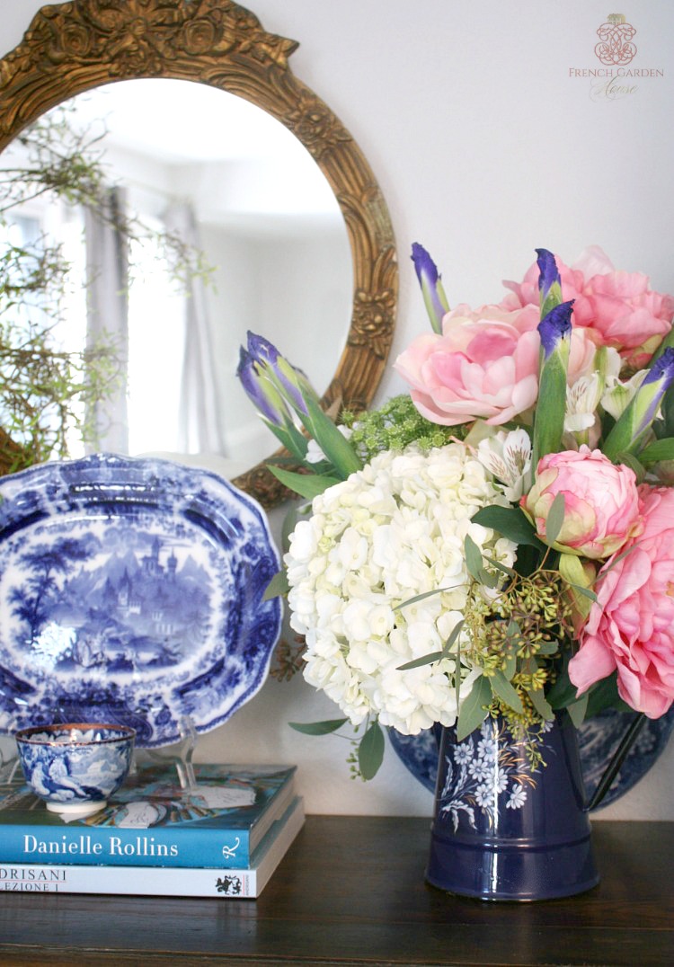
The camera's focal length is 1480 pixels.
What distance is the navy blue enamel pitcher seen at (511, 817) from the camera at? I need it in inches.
Approximately 43.1 inches.
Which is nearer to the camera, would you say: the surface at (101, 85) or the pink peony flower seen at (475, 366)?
Should be the pink peony flower seen at (475, 366).
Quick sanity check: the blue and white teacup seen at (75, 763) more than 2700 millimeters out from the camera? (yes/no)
No
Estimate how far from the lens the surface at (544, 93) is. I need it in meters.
Around 1.360 meters.
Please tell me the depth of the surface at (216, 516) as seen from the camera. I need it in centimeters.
129.4 centimeters from the camera.
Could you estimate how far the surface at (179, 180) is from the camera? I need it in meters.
1.375 meters.
